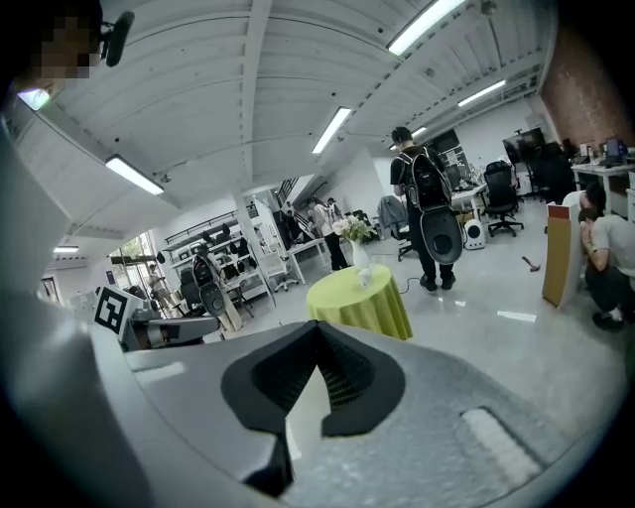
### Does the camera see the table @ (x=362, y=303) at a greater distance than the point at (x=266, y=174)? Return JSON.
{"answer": false}

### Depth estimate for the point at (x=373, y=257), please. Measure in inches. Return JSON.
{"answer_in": 121}

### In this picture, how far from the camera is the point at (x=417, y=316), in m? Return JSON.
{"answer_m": 1.14}

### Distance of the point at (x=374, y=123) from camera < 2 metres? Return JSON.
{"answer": false}

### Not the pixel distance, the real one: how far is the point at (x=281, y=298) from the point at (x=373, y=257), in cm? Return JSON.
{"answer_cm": 205}

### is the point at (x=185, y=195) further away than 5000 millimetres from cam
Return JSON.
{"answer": false}

